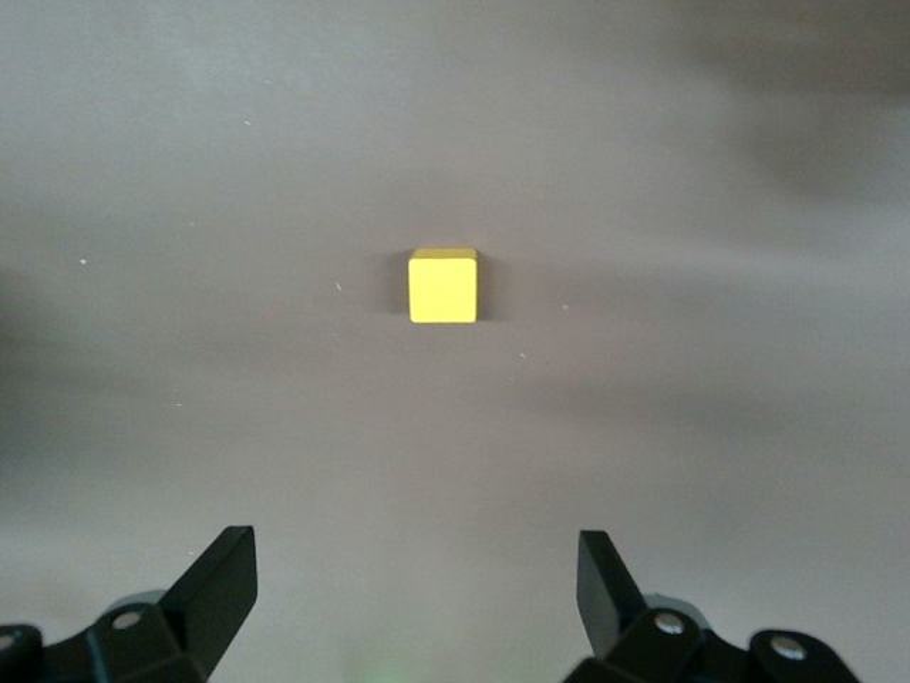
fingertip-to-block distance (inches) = 10.6
